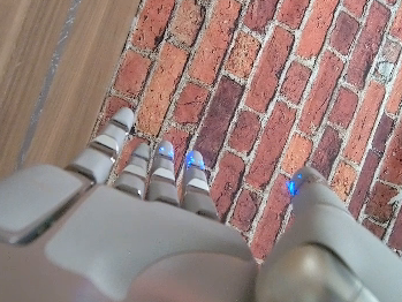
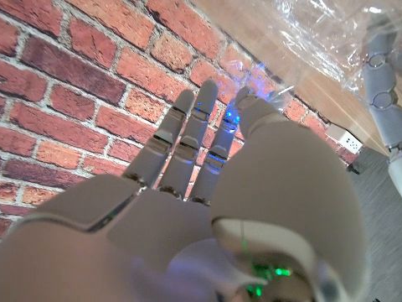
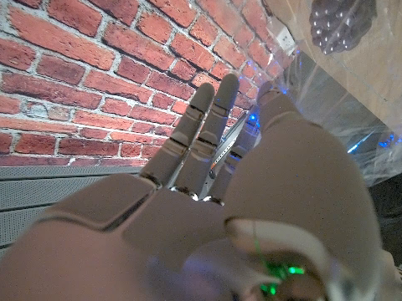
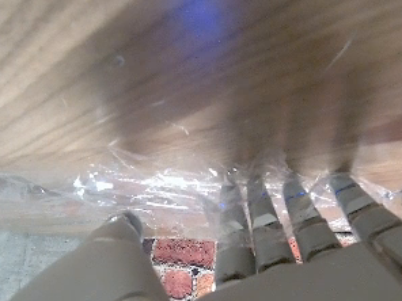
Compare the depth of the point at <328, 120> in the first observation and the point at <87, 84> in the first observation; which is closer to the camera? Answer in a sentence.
Of the point at <328, 120> in the first observation and the point at <87, 84> in the first observation, the camera is closer to the point at <87, 84> in the first observation.
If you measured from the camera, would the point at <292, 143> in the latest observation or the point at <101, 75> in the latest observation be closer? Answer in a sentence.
Between the point at <292, 143> in the latest observation and the point at <101, 75> in the latest observation, the lens is nearest to the point at <101, 75> in the latest observation.
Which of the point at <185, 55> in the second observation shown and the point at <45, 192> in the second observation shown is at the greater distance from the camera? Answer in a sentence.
Between the point at <185, 55> in the second observation shown and the point at <45, 192> in the second observation shown, the more distant from the lens is the point at <45, 192> in the second observation shown.
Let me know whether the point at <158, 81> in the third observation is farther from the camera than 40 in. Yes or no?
No
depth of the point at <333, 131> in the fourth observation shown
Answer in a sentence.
The range from the camera to the point at <333, 131> in the fourth observation shown is 5.1 in.
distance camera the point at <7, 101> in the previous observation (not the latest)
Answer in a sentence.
The scene depth at the point at <7, 101> in the previous observation (not the latest) is 21.1 in.
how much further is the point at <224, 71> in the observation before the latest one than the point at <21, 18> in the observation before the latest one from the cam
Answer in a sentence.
The extra depth of the point at <224, 71> in the observation before the latest one over the point at <21, 18> in the observation before the latest one is 12.9 in.
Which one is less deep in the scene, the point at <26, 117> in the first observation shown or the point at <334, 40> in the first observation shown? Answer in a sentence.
The nearer to the camera, of the point at <26, 117> in the first observation shown and the point at <334, 40> in the first observation shown, is the point at <26, 117> in the first observation shown.
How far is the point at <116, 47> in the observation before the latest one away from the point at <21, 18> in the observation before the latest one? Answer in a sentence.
As the crow flies, the point at <116, 47> in the observation before the latest one to the point at <21, 18> in the observation before the latest one is 6.4 in.
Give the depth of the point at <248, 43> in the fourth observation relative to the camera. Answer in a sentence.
From where the picture was taken, the point at <248, 43> in the fourth observation is about 3.3 in away.
